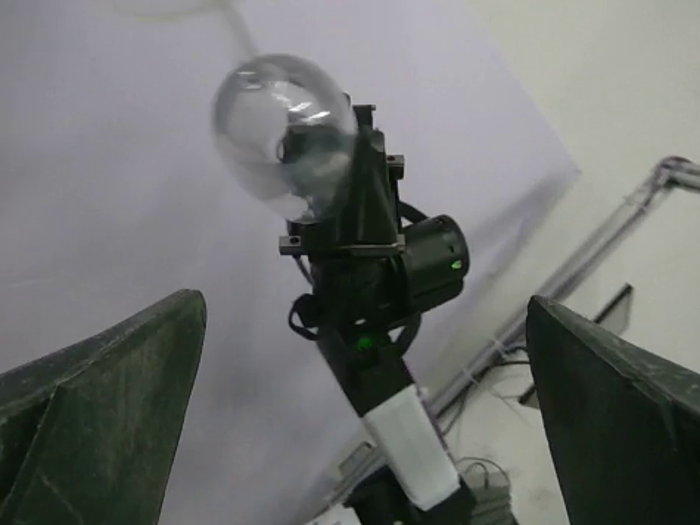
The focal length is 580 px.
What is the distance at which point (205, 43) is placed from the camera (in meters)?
0.686

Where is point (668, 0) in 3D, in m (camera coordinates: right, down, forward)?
(0.512, -0.420, 0.881)

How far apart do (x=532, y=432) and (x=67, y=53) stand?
0.920 meters

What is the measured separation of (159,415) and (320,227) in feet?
0.765

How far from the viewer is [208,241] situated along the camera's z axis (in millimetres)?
761

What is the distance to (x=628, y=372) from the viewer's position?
0.310 ft

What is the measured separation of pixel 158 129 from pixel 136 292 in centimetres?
21.3

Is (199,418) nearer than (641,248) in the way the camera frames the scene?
Yes

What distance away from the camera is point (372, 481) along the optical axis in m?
0.636

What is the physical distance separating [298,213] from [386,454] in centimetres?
29.2

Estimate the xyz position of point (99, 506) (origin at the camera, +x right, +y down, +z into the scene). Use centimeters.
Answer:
(-4.2, 4.1, 10.0)

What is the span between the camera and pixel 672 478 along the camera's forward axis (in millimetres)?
80

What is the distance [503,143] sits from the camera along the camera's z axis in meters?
0.863

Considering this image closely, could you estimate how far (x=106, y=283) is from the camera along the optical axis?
29.21 inches

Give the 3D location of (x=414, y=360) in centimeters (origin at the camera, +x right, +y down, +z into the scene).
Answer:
(10.5, 15.7, 93.7)

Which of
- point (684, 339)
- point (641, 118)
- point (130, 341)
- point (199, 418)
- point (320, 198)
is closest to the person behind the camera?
point (130, 341)

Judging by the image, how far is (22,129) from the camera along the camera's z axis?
66.0 cm

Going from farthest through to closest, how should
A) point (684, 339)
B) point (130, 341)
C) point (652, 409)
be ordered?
point (684, 339) → point (130, 341) → point (652, 409)

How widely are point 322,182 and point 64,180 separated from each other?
498 millimetres

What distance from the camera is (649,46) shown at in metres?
0.898

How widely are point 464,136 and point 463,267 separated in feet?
1.372

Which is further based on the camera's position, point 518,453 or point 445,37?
point 518,453

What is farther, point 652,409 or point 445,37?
point 445,37
